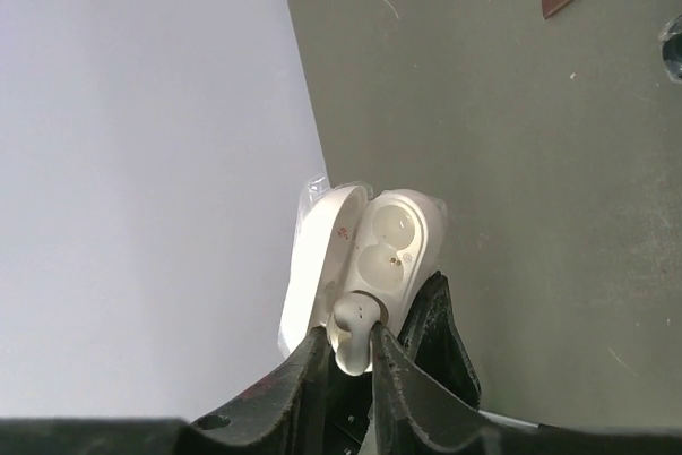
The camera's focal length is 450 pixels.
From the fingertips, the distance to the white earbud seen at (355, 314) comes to 0.008 m.
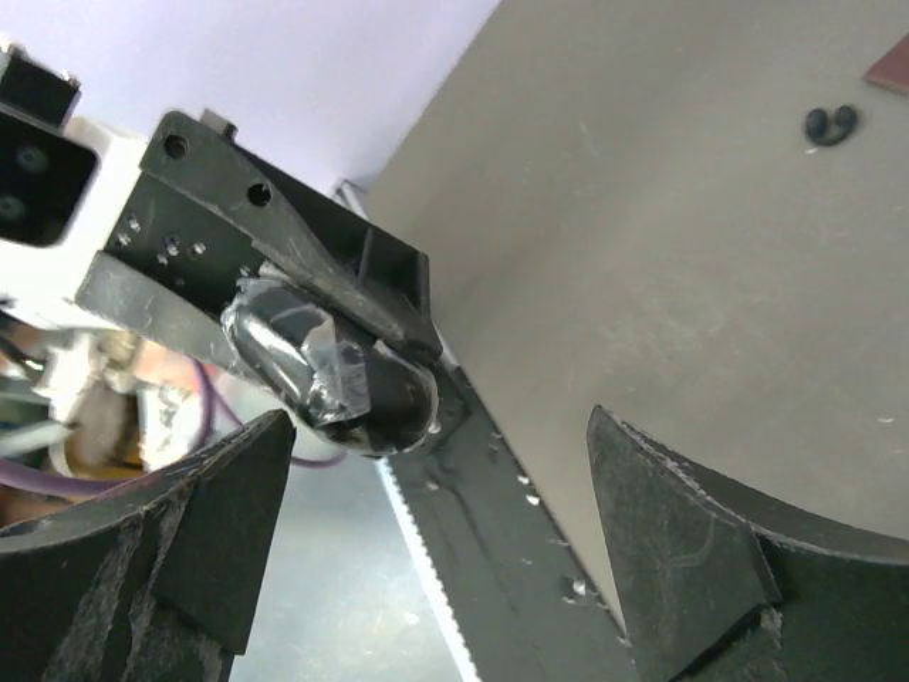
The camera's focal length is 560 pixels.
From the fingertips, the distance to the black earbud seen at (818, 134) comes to 0.329 m.
